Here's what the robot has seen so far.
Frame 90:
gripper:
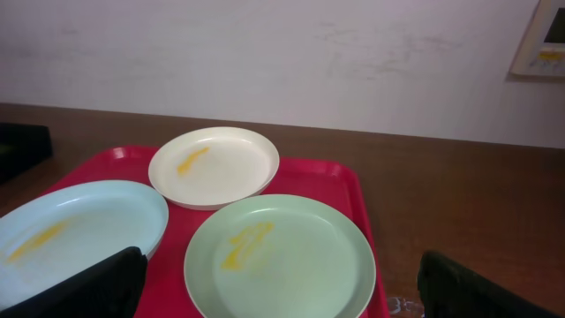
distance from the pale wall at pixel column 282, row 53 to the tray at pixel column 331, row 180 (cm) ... 27.5
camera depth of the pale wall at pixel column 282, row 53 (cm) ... 55.4
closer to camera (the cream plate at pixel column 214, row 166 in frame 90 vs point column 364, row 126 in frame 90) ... cream plate at pixel column 214, row 166 in frame 90
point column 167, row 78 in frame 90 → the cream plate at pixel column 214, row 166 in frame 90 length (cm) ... 28.0
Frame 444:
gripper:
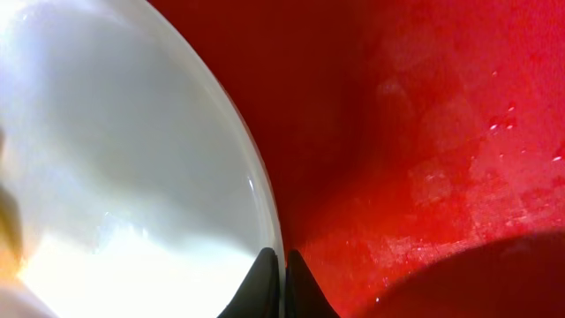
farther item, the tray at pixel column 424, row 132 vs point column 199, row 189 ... point column 199, row 189
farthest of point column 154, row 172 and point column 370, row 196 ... point column 154, row 172
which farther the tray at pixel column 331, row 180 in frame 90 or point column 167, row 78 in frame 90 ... point column 167, row 78 in frame 90
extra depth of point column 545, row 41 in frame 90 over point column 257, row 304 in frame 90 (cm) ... 23.5
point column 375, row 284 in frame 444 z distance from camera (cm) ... 10.0
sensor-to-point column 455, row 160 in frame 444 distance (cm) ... 8.3
